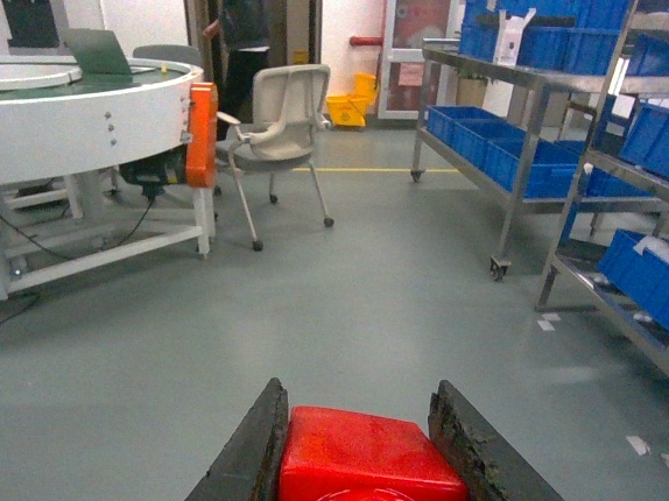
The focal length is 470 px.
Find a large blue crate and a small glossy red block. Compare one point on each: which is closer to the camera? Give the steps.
Large blue crate: at (652, 142), depth ≈ 147.6 cm
Small glossy red block: at (338, 451), depth ≈ 8.3 cm
Depths: 8.3 < 147.6
Closer: small glossy red block
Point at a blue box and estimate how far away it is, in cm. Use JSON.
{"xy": [465, 136], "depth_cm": 259.6}
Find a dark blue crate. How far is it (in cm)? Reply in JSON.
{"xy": [554, 168], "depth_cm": 200.1}
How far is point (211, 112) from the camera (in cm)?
199.1
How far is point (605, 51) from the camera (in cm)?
186.6
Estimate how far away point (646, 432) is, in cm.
144.3
